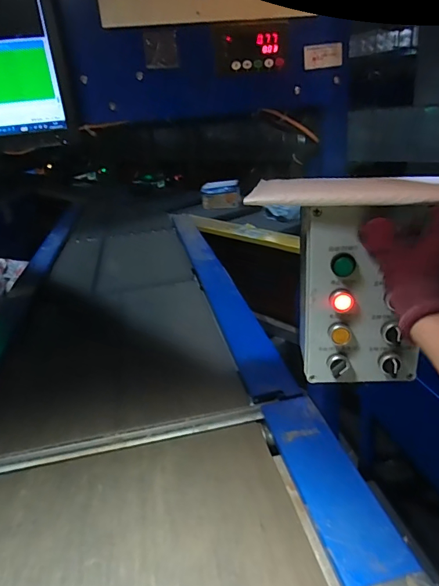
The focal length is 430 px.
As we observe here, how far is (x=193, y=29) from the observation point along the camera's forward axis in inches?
22.26

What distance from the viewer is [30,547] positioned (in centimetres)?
65.8

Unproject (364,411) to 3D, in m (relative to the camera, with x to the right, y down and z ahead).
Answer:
(0.570, 0.465, 1.678)

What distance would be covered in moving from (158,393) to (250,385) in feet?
0.741

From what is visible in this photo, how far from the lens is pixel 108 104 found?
586 mm

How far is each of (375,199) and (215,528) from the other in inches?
21.18

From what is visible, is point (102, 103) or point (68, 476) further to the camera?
point (68, 476)

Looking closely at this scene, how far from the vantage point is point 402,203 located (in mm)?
456

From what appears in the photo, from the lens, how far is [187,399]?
1.016 meters

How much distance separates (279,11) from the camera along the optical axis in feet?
1.889

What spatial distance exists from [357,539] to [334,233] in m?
0.435

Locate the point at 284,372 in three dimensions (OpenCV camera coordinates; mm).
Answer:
(148, 182, 972)

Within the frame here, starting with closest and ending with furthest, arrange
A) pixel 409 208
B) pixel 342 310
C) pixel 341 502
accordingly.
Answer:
pixel 409 208 → pixel 342 310 → pixel 341 502

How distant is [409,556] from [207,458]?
0.365 meters

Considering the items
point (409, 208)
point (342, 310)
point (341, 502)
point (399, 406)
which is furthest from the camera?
point (399, 406)

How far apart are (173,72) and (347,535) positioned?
2.276 feet

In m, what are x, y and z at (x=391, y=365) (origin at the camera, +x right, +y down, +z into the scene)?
(0.223, 0.094, 0.552)

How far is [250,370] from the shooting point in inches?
41.28

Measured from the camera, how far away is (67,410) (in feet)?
3.203

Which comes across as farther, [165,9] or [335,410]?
[335,410]

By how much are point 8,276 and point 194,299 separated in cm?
171.0

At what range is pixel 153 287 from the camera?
1629 millimetres

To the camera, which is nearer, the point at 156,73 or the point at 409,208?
the point at 409,208
